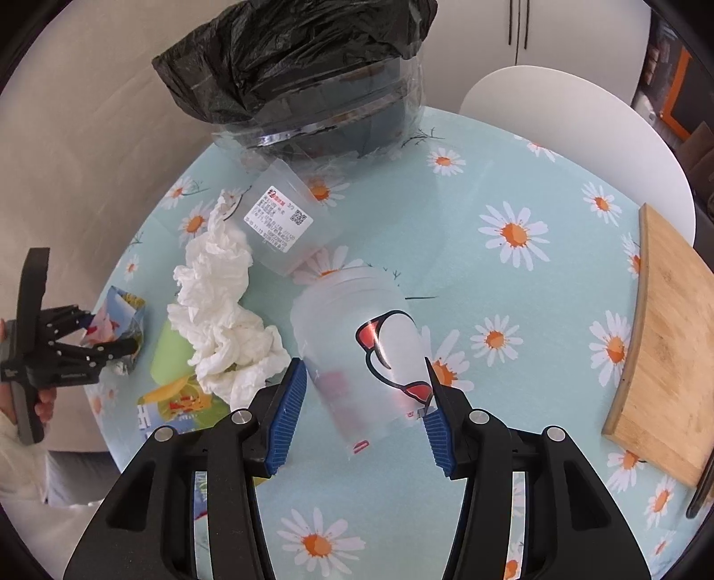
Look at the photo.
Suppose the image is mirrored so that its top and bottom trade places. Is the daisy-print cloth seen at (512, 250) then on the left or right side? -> right
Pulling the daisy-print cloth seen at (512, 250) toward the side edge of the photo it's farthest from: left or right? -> left
